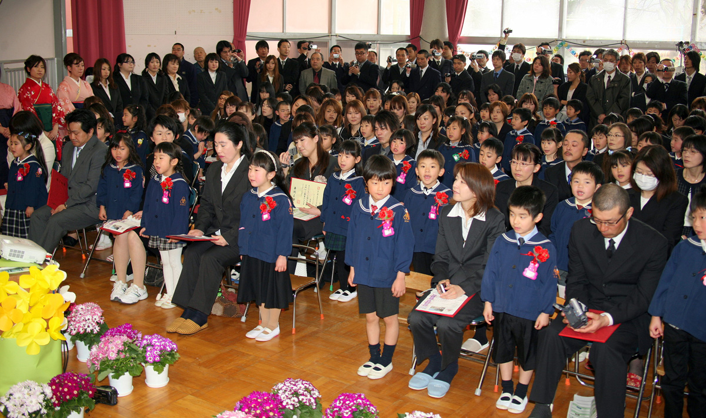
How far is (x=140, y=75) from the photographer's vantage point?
7.73m

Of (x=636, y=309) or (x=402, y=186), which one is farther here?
(x=402, y=186)

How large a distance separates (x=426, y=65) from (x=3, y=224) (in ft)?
19.8

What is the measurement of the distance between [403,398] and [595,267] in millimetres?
1237

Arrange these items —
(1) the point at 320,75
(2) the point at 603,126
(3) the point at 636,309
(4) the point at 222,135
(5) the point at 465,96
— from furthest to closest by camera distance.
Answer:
1. (1) the point at 320,75
2. (5) the point at 465,96
3. (2) the point at 603,126
4. (4) the point at 222,135
5. (3) the point at 636,309

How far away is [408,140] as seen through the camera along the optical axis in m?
4.47

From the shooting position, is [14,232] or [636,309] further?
[14,232]

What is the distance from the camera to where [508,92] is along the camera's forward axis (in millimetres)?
8648

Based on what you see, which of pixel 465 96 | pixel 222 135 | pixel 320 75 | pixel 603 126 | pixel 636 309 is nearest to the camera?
pixel 636 309

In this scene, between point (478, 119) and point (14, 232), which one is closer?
point (14, 232)

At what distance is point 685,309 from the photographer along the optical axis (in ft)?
8.77

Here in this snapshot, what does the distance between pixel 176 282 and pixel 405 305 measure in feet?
5.84

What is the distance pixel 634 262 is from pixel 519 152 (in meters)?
1.24

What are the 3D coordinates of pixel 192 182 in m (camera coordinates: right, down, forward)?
(-1.44, -0.24, 5.10)

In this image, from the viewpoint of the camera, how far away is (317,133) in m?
4.73

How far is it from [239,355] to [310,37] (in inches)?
361

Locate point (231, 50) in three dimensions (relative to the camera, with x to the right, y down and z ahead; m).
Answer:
(-1.94, -2.53, 9.13)

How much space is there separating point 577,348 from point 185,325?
97.6 inches

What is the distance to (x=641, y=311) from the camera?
9.34 ft

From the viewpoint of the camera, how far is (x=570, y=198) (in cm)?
380

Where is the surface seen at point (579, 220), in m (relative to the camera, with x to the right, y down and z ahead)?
(1.23, 0.06, 3.11)

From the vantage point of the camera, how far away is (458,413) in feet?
9.72

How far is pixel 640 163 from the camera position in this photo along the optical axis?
3.62m
